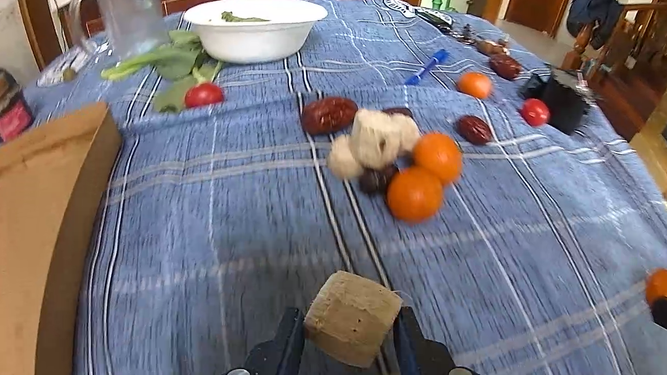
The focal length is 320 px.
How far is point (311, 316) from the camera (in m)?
0.110
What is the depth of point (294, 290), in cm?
15.3
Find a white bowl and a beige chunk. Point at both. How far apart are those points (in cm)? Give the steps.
White bowl: pixel (255, 27), depth ≈ 22.5 cm
Beige chunk: pixel (351, 325), depth ≈ 10.8 cm
Difference across the image ≈ 22.9 cm
Depth difference = 22.5 - 10.8 = 11.7 cm
Total distance = sqrt(difference across the image^2 + depth difference^2) = sqrt(22.9^2 + 11.7^2) = 25.7 cm
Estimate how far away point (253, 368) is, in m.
0.081
